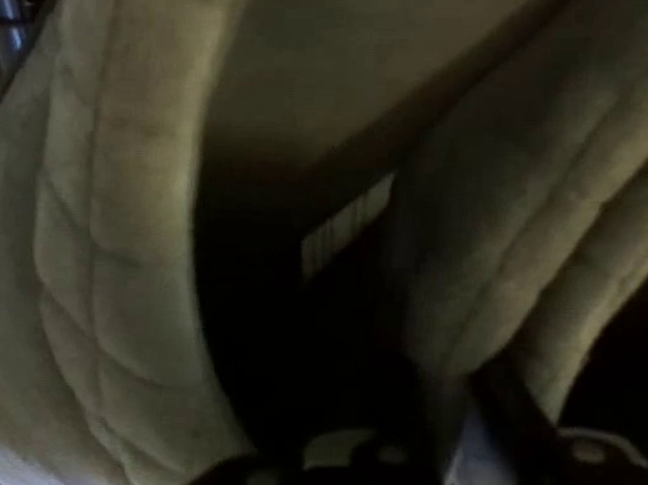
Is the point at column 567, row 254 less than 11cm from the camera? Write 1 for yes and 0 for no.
0
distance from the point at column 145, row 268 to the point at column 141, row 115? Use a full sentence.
A straight line from the point at column 145, row 268 to the point at column 141, row 115 would be 2.4cm long.
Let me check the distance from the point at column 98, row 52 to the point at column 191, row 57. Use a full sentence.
Measured point to point, the point at column 98, row 52 and the point at column 191, row 57 are 1.1cm apart.
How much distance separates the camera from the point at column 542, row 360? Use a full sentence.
From the viewpoint of this photo, the point at column 542, row 360 is 15.0cm away.
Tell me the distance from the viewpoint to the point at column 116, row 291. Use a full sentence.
From where the picture was taken, the point at column 116, row 291 is about 13.0cm away.
